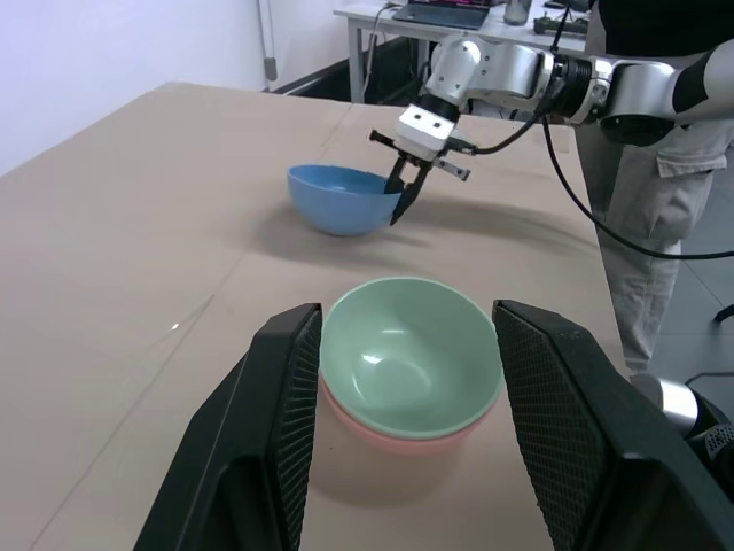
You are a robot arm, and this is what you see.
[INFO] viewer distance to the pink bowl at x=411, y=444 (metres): 0.282
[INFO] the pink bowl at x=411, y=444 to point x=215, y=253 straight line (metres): 0.315
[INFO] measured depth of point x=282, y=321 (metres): 0.086
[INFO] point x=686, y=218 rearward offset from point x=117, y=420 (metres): 0.540
